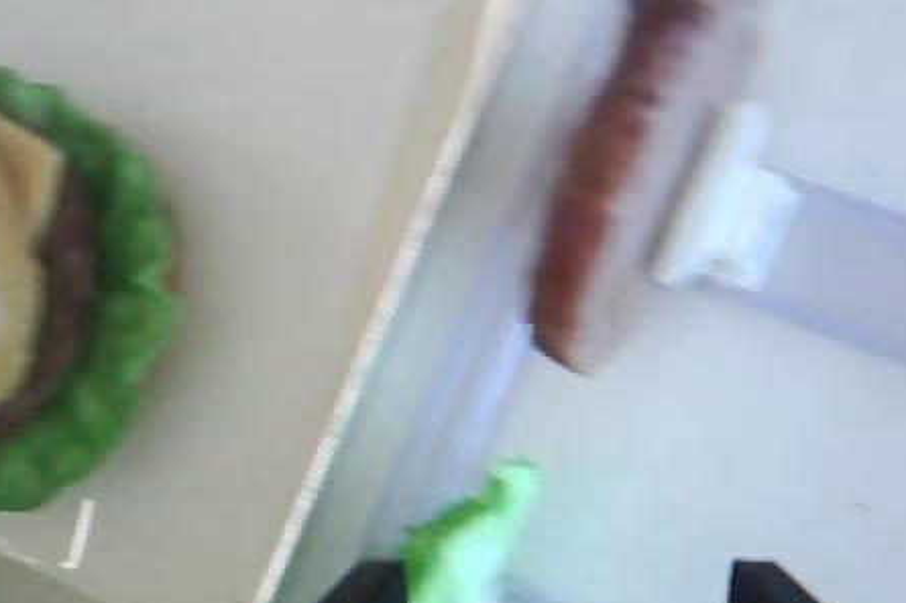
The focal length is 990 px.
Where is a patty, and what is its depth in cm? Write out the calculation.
Position in the image: (66, 251)
Endpoints: (9, 438), (94, 211)
Size in pixels = √((94 − 9)² + (438 − 211)²) = 242 px
Physical size ≈ 6.3 cm
Distance = focal length × physical size / size in pixels = 990 × 6.3 / 242 = 25.8 cm
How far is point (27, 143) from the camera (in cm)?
24.0
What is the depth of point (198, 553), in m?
0.29
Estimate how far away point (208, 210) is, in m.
0.28
